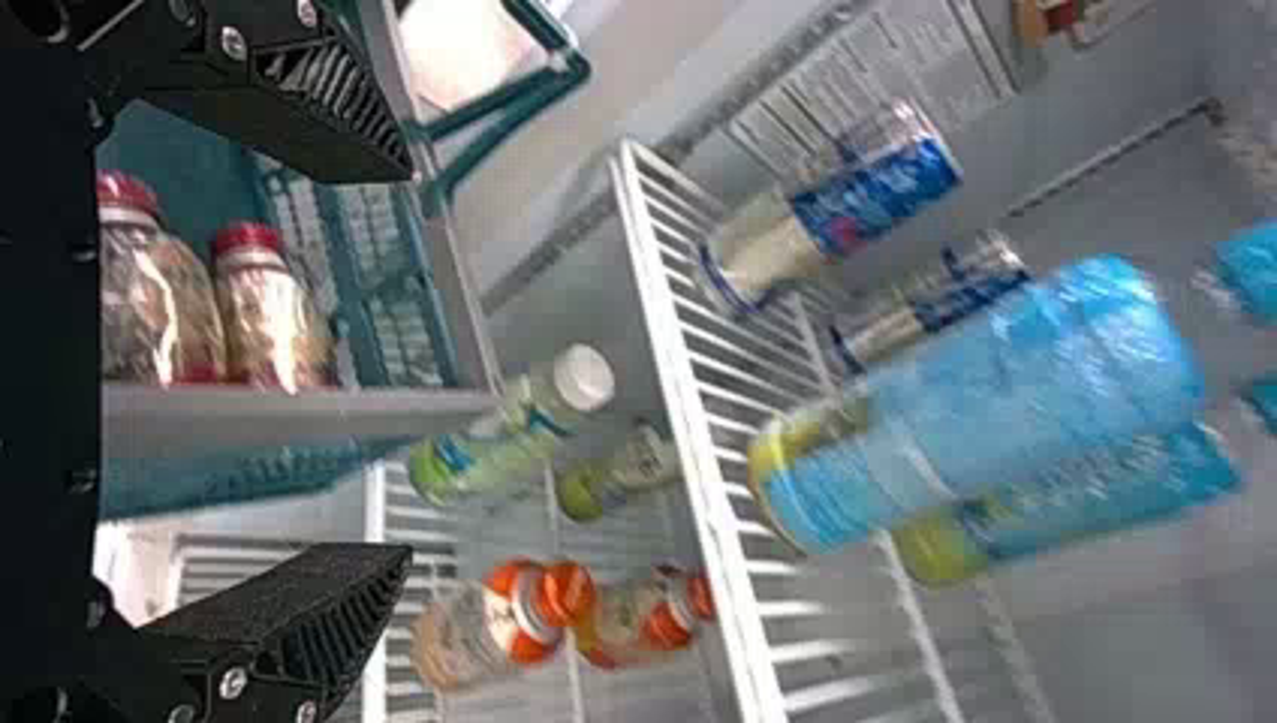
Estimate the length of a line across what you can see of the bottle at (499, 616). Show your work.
Real size ~ 5.7 cm
Endpoints: (480, 583), (528, 667)
Apparent size = sqrt((528 - 480)**2 + (667 - 583)**2) = 97 px
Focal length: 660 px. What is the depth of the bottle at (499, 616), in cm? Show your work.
Depth = focal length * real size / apparent size = 660 * 5.7 / 97 = 38.8 cm
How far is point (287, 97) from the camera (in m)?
0.12
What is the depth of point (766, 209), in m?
0.33
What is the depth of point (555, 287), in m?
0.50
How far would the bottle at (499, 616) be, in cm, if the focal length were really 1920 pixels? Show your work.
Depth = focal length * real size / apparent size = 1920 * 5.7 / 97 = 112.8 cm
